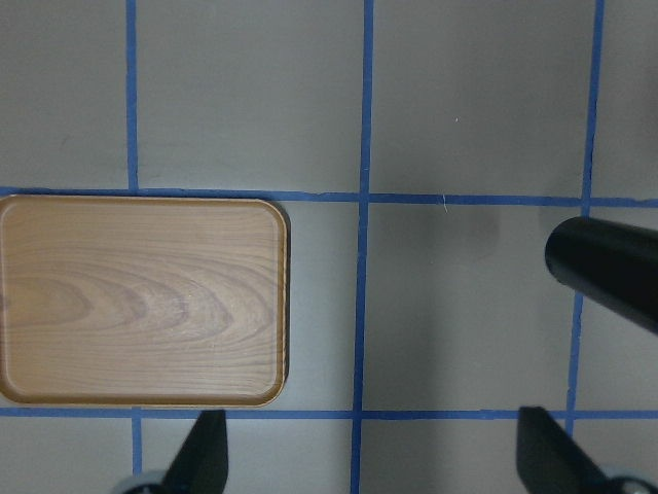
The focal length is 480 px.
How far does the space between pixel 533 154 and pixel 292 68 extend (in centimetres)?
27.3

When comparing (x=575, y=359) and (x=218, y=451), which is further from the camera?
(x=575, y=359)

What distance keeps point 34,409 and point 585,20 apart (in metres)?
0.726

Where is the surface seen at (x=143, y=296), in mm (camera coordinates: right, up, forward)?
(-201, -51, 510)

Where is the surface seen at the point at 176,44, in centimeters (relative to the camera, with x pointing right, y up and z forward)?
(-16.0, 21.0, 49.0)

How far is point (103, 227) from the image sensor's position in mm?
503

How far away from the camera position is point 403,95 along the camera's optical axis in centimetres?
50.4

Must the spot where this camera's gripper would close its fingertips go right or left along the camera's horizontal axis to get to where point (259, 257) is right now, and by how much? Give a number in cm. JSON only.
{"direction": "left", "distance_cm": 9.0}

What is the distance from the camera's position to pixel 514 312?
530 mm

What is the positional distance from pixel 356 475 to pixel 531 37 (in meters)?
0.515

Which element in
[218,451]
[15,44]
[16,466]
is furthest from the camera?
[16,466]

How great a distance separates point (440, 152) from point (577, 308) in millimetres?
232

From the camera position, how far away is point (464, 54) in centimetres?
50.2

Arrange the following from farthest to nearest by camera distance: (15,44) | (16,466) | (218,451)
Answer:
(16,466) > (15,44) > (218,451)

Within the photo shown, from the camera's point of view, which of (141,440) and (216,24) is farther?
(141,440)

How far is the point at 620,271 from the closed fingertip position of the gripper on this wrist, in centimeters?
29.4

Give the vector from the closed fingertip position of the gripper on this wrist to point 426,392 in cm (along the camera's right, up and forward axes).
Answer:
(9.3, -10.3, 37.4)

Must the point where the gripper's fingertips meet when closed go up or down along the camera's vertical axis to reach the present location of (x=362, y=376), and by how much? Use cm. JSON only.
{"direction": "down", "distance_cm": 8.4}

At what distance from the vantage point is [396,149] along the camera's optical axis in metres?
0.509

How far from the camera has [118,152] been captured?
0.498 metres

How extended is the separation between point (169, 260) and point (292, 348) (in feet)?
0.534

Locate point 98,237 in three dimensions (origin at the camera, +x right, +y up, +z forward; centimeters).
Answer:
(-24.7, 1.2, 50.3)

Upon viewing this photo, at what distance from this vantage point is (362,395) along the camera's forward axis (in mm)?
532

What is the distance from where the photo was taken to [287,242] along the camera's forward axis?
1.681 feet

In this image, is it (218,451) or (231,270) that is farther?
(231,270)

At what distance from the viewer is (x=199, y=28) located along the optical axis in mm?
489

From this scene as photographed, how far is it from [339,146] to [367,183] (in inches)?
1.93
